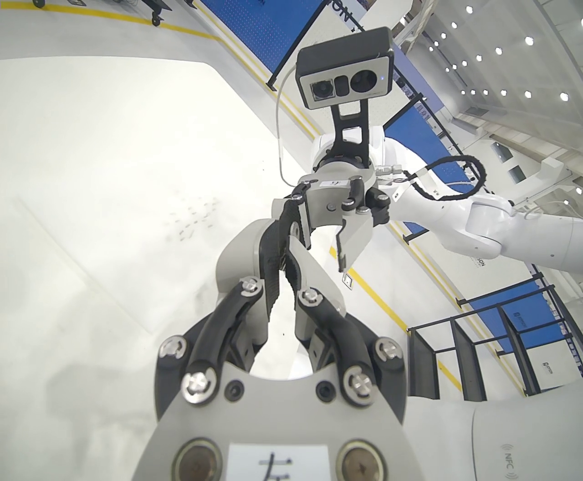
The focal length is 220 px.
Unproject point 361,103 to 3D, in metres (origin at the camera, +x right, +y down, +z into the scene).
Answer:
(0.069, -0.121, 0.187)

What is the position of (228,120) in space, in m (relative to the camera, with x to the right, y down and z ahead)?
(-0.131, -0.289, 0.519)

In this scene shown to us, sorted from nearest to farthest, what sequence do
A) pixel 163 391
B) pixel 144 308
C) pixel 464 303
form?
pixel 163 391, pixel 144 308, pixel 464 303

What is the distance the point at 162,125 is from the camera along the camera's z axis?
1.212ft

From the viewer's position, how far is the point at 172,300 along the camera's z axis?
258 mm

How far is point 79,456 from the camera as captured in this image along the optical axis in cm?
15.2

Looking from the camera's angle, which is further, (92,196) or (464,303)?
(464,303)

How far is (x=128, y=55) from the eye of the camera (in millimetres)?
1377

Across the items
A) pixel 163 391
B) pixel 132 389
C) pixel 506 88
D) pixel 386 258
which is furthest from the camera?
pixel 506 88

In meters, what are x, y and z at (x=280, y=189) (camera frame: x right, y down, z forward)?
(-0.007, -0.126, 0.535)

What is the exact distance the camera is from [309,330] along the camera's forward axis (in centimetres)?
8.9

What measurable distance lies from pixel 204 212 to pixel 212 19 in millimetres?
3652

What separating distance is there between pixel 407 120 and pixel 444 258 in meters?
2.308

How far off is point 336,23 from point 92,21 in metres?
2.253

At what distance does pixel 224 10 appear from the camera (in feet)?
8.054

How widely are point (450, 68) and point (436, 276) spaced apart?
15.852 feet

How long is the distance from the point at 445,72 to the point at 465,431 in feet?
22.824

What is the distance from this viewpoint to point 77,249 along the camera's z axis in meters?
0.215

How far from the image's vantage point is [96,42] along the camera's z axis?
1245mm

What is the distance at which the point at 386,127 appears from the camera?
251.4 cm

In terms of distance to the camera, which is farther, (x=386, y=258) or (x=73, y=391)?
(x=386, y=258)

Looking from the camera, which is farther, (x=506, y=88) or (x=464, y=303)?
(x=506, y=88)

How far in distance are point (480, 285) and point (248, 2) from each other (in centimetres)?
520.8
